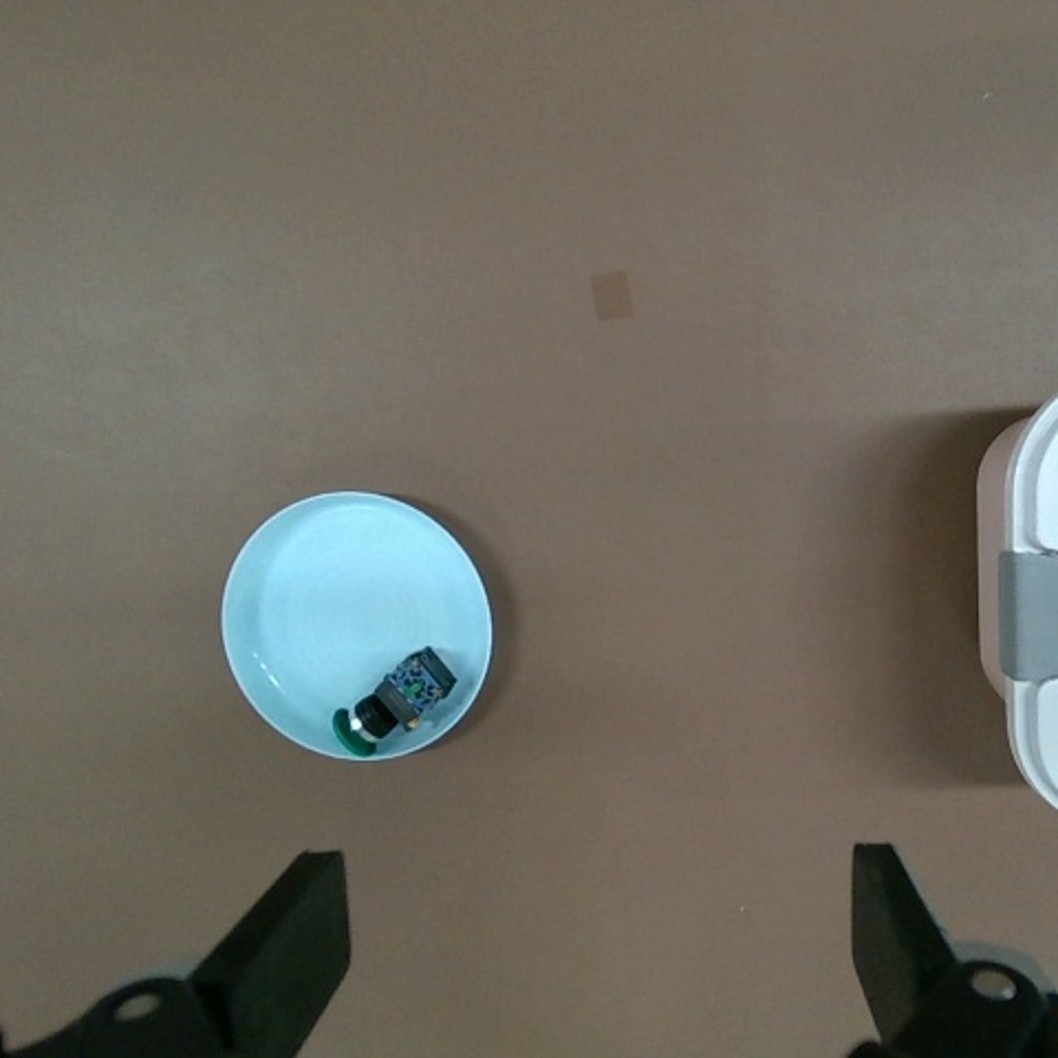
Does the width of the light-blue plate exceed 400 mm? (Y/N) N
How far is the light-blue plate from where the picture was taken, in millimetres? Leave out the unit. 587
